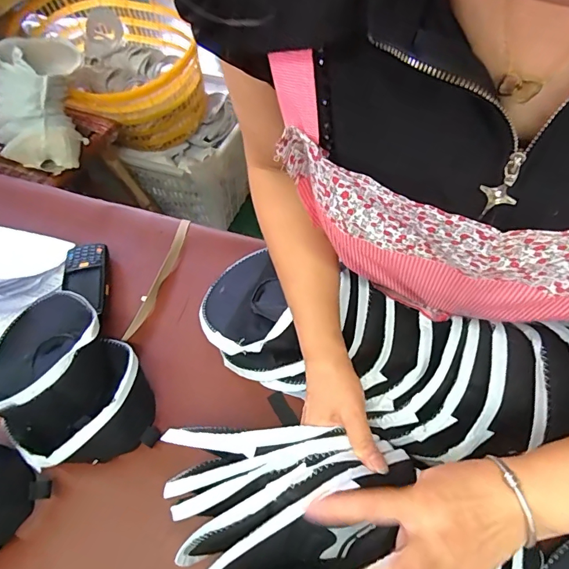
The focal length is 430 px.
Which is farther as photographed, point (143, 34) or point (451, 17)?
point (143, 34)

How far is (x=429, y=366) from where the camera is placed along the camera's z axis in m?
0.47

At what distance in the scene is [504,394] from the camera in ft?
1.39

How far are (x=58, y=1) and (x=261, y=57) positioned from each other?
4.656ft

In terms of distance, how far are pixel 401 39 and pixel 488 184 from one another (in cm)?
8.2

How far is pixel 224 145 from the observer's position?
136.8 cm

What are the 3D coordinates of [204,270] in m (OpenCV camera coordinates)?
(-0.127, -0.020, 0.703)

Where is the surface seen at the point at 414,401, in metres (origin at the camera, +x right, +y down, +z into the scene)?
(0.139, 0.126, 0.451)

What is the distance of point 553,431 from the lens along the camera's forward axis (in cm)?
40.0

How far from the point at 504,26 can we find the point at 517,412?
0.35 meters

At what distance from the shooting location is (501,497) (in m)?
0.31

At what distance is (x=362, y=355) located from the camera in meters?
0.49

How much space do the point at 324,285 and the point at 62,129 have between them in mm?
936

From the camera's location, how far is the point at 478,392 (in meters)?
0.43

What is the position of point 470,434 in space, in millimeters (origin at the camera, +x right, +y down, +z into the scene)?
(190, 154, 430)

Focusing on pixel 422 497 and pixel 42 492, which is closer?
pixel 422 497

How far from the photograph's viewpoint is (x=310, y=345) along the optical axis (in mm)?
459

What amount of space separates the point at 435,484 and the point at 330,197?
22.9cm

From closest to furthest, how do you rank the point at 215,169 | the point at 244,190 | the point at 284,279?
the point at 284,279, the point at 215,169, the point at 244,190

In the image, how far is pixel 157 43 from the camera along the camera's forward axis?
1.43 meters

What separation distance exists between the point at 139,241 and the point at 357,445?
50.5 centimetres

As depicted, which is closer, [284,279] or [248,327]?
[284,279]

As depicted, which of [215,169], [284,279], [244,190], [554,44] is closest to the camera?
[554,44]
